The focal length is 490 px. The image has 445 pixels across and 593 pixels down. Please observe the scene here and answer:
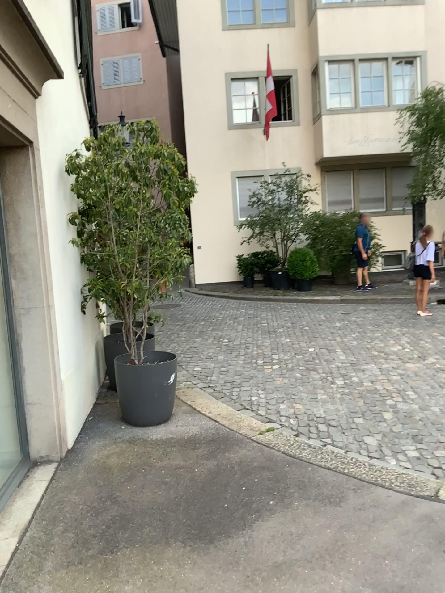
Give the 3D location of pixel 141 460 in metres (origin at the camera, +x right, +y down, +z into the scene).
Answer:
(-0.56, 1.14, 3.39)

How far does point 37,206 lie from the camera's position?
3.31 meters

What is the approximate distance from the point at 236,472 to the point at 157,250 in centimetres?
193

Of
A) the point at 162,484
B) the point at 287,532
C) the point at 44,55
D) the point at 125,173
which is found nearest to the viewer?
the point at 287,532

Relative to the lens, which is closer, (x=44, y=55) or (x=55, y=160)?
(x=44, y=55)

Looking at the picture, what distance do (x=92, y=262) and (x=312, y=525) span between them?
3.14 m

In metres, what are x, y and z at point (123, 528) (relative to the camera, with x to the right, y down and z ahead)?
(-0.52, 1.22, 2.57)

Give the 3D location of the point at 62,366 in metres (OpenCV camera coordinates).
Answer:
(-1.17, 0.52, 3.57)

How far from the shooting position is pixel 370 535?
2475mm

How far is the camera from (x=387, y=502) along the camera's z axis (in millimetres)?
2791

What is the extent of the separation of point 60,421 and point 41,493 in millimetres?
618

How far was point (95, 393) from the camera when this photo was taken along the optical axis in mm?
4883

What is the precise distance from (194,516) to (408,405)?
8.09ft

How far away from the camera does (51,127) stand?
3.73m

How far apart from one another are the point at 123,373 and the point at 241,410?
112 cm

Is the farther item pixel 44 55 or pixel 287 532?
pixel 44 55

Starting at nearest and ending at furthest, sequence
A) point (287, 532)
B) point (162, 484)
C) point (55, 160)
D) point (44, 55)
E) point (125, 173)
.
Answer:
1. point (287, 532)
2. point (162, 484)
3. point (44, 55)
4. point (55, 160)
5. point (125, 173)

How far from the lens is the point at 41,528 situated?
8.52 feet

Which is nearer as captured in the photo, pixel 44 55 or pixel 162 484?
pixel 162 484

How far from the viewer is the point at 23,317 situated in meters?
3.34

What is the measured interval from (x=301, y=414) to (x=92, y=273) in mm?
2340

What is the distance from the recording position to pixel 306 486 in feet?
9.84

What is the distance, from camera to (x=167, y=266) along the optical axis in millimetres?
4301
